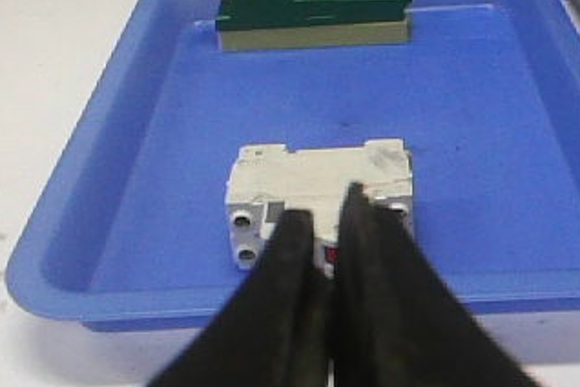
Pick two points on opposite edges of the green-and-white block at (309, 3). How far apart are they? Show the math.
True span ~ 11.5 cm
Opposite edges: (221, 3), (409, 3)
Span in the image = 409 - 221 = 188 px
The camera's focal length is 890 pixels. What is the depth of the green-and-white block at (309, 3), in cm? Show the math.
Depth = focal length * true span / span in the image = 890 * 11.5 / 188 = 54.4 cm
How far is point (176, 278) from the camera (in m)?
0.38
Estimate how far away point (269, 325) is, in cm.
8.8
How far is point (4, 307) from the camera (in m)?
0.37
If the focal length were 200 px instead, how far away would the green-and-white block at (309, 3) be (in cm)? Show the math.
Depth = focal length * true span / span in the image = 200 * 11.5 / 188 = 12.2 cm
